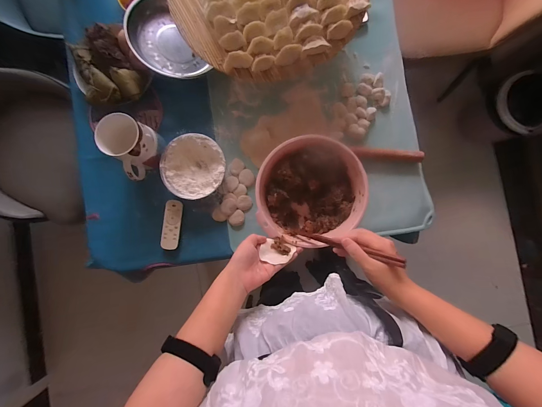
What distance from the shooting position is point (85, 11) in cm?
64.2

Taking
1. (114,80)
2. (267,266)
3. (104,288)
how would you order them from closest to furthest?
(267,266) → (114,80) → (104,288)

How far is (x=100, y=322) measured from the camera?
154.0 cm

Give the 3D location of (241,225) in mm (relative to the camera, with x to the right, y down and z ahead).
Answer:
(-67, 50, 587)

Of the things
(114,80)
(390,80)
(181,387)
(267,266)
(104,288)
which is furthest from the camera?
(104,288)

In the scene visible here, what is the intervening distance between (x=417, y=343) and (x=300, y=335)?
0.147 metres

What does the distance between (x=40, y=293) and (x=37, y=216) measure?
2.177 ft

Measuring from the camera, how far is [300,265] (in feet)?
3.785

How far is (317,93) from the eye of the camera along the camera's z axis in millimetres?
603

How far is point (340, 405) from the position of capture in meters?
0.194

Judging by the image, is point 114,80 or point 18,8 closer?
point 114,80

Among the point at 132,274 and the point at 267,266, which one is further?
the point at 132,274

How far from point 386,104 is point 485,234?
1.324 m

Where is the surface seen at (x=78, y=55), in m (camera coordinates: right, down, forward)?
(-0.416, -0.318, 0.559)

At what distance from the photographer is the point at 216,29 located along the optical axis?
47.6 cm

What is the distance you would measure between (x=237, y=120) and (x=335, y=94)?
236 mm

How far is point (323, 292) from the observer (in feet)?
1.434

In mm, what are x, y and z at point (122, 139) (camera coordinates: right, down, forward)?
(-292, -127, 510)

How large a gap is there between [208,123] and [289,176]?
261mm

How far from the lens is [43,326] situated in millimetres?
1242

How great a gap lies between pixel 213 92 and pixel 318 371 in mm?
582

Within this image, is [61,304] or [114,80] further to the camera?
[61,304]

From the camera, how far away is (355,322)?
346 millimetres
